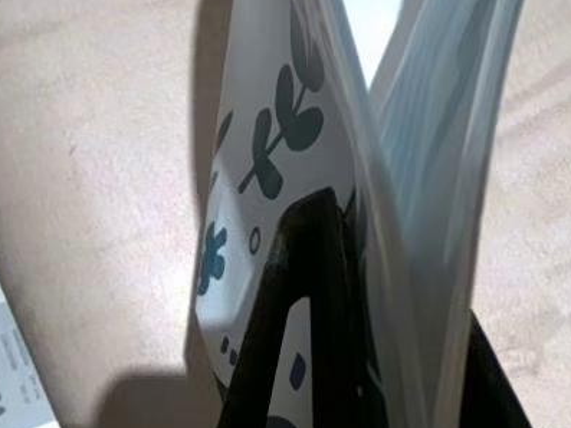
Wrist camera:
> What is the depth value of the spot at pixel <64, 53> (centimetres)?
24.7 centimetres
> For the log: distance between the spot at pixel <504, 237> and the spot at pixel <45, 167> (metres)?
0.123 metres
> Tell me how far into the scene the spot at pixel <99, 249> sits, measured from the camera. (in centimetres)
23.9 centimetres
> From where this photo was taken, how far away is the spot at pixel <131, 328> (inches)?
9.3 inches
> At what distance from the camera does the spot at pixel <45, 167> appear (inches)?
9.5 inches
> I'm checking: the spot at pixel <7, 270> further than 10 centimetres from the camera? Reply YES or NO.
YES
